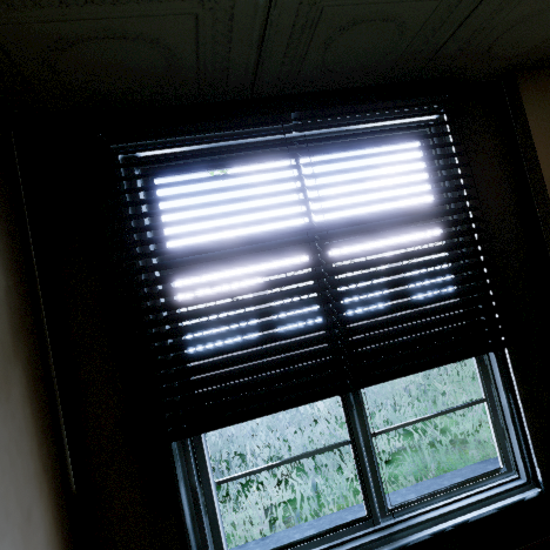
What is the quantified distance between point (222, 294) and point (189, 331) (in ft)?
0.83

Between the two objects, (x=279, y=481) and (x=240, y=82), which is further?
(x=279, y=481)

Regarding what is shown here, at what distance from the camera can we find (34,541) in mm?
1446

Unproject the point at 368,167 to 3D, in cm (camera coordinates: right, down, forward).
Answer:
(55, -62, 219)

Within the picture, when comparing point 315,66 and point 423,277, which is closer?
point 315,66

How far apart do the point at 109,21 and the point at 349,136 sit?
130 cm

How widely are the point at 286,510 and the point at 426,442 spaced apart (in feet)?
5.64

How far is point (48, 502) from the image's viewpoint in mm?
1611

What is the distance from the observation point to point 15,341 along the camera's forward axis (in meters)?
1.62

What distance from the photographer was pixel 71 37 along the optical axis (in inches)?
55.7

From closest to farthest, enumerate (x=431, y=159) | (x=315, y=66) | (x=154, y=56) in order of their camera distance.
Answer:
1. (x=154, y=56)
2. (x=315, y=66)
3. (x=431, y=159)

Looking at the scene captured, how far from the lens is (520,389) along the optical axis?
2.26m

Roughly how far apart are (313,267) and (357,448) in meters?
1.03

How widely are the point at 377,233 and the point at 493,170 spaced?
897mm

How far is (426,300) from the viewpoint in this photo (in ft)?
7.12

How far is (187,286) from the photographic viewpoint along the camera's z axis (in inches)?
76.9

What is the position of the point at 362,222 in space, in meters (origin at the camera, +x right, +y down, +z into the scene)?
(0.52, -0.31, 2.23)

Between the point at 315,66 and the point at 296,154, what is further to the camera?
the point at 296,154

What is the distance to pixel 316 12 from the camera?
156 cm

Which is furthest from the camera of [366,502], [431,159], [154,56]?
[431,159]

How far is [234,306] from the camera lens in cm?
196

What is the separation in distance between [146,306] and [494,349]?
77.6 inches

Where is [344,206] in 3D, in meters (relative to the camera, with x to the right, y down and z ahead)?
(0.40, -0.39, 2.15)
